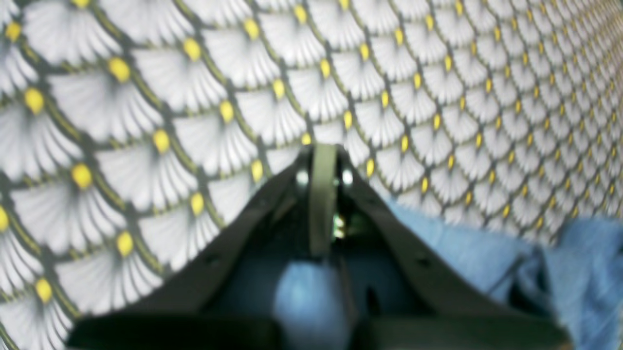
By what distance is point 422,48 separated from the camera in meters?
0.156

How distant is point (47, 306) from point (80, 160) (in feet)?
0.159

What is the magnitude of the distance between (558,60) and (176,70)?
0.282 meters

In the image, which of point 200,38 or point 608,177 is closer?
point 200,38

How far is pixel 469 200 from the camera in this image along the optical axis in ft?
0.523

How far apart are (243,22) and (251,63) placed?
0.020m

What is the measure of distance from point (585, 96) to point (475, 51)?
140 millimetres

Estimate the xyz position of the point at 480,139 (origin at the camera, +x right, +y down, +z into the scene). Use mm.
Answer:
(104, -25, 168)

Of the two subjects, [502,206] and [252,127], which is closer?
[252,127]

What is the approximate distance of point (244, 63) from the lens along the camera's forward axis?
0.378 feet

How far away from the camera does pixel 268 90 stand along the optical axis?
0.388 ft

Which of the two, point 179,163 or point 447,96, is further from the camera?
point 447,96

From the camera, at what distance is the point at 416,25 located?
157mm

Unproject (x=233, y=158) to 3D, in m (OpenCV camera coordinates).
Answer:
(-0.035, -0.008, 0.110)

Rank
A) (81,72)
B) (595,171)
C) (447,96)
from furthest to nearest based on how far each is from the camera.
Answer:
(595,171) → (447,96) → (81,72)

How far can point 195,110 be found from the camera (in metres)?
0.106

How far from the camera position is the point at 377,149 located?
13.8cm

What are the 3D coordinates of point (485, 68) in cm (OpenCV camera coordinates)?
(11.3, -7.4, 17.6)

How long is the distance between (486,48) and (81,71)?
224 mm

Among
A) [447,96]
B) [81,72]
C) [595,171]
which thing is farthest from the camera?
[595,171]

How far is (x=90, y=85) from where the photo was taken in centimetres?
9.4

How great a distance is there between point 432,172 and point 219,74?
12.1 cm

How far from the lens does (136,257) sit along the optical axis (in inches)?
3.71
